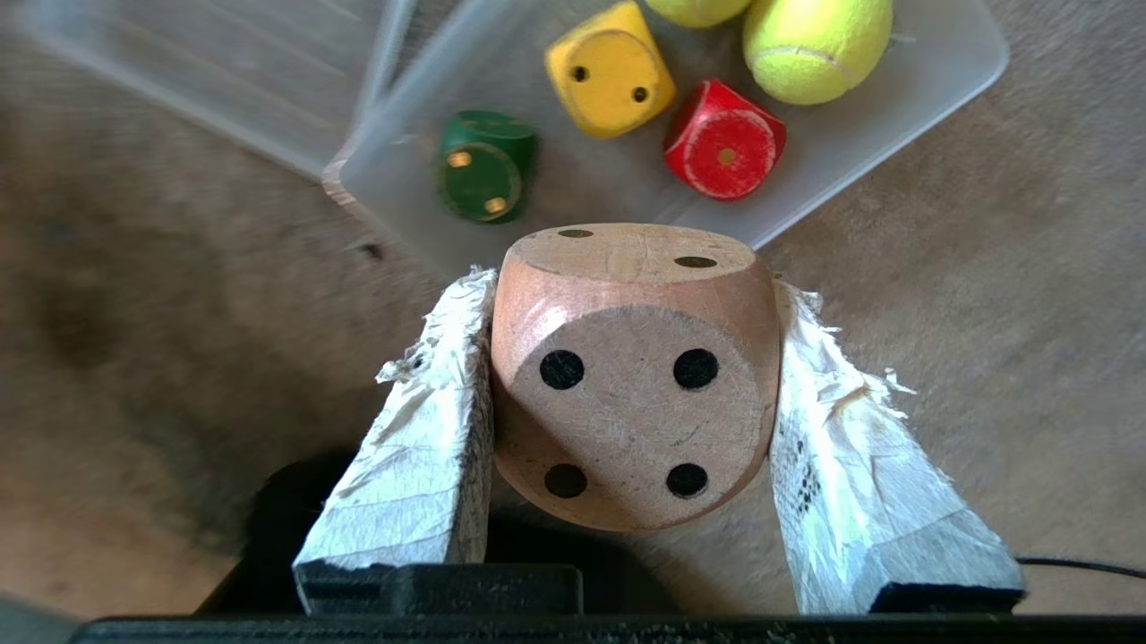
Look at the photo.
Given a maximum jaw aperture of 2.9 cm, is the green die @ (487, 139) narrow enough to be grasped between the jaws? Answer: no
How do I get the yellow die @ (606, 68) to the location of the green die @ (487, 139)? Answer in camera directions: left/right, up/down, forward/back. Answer: left 6.2 cm, then down 2.6 cm, then forward 2.7 cm
